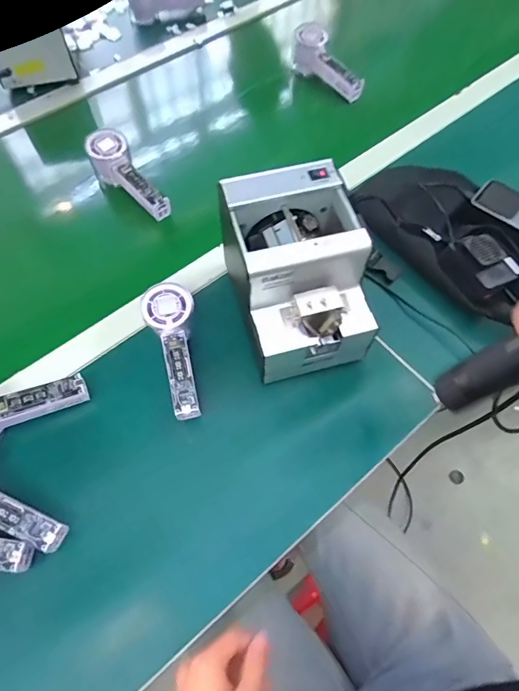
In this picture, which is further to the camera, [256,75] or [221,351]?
[256,75]

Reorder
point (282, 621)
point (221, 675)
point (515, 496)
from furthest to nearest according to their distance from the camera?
point (515, 496) > point (282, 621) > point (221, 675)

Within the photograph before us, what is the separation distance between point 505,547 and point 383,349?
0.961 m

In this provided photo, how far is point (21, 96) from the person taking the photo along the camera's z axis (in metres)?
0.790

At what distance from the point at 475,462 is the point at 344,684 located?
81.0 centimetres

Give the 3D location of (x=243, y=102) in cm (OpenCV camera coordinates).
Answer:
(-5.8, -88.3, 160.0)

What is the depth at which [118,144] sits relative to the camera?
2.071ft

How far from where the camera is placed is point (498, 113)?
3.860 feet

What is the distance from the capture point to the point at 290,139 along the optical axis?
1703 mm

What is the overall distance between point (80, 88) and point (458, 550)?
4.654 ft

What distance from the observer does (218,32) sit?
0.918 meters

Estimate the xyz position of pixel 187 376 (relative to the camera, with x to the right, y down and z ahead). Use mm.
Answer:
(-78, 34, 478)

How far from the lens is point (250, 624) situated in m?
0.534

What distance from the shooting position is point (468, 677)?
0.485 meters

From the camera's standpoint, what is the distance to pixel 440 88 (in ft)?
5.541

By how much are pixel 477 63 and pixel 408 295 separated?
1396 millimetres

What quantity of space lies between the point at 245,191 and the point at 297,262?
0.100 meters

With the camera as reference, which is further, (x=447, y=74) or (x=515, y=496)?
(x=447, y=74)

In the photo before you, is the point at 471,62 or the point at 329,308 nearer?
the point at 329,308

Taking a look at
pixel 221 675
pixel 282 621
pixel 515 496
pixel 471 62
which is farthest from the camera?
pixel 471 62

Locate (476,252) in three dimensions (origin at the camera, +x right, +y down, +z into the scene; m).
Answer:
(0.262, -0.112, 0.533)

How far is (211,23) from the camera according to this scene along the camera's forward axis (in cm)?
90.5

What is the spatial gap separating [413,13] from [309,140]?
1.899 ft
